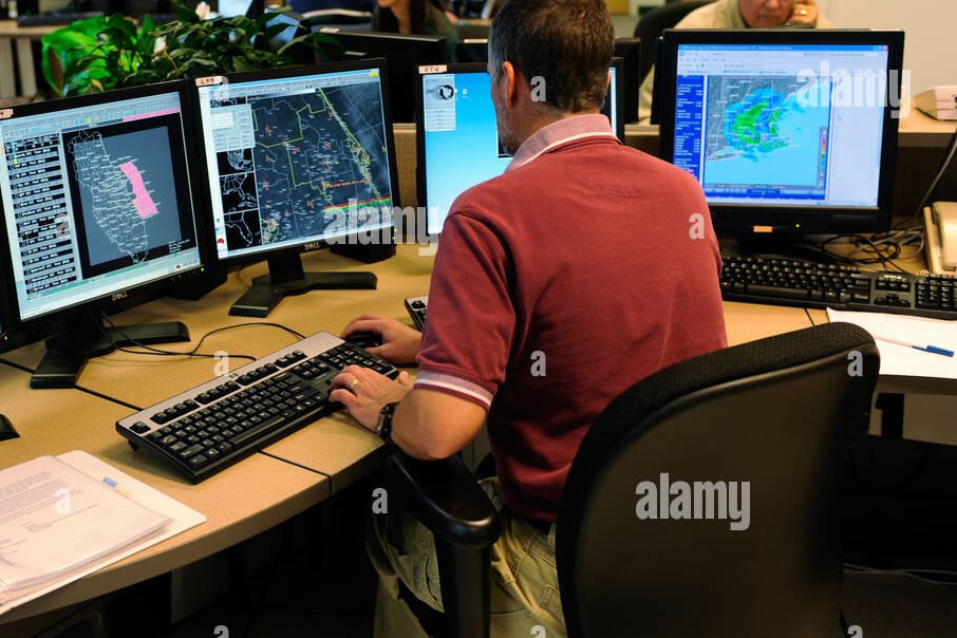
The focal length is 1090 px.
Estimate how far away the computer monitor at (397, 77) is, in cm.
265.2
